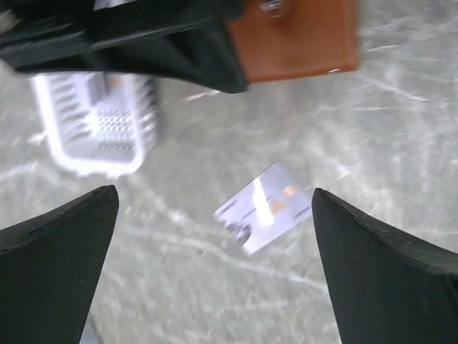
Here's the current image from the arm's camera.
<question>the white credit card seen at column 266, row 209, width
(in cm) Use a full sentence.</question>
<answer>The real-world width of the white credit card seen at column 266, row 209 is close to 5.5 cm.</answer>
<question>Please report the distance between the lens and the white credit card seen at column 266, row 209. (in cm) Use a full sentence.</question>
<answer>The distance between the lens and the white credit card seen at column 266, row 209 is 30.8 cm.</answer>
